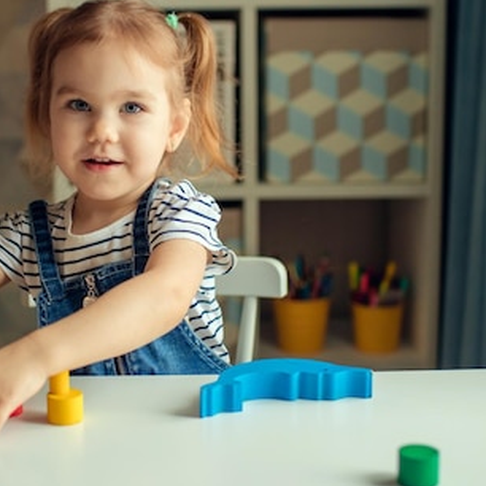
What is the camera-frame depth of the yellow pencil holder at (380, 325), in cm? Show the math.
Edges: (352, 327), (401, 327)
Real size across the line of sight: about 11.0 cm
Size in pixels = 401 - 352 = 49 px
Focal length: about 910 px
Depth = focal length * real size / size in pixels = 910 * 11.0 / 49 = 204.3 cm
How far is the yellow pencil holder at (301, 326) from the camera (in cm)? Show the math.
Edges: (301, 299), (301, 356)
Real size across the line of sight: about 12.7 cm
Size in pixels = 356 - 299 = 57 px
Depth = focal length * real size / size in pixels = 910 * 12.7 / 57 = 202.8 cm
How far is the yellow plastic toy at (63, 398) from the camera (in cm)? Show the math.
Edges: (65, 371), (65, 425)
Real size across the line of sight: about 4.2 cm
Size in pixels = 425 - 371 = 54 px
Depth = focal length * real size / size in pixels = 910 * 4.2 / 54 = 70.8 cm
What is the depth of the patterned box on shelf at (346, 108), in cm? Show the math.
Edges: (264, 116), (426, 116)
Real size across the line of sight: about 33.9 cm
Size in pixels = 426 - 264 = 162 px
Depth = focal length * real size / size in pixels = 910 * 33.9 / 162 = 190.4 cm
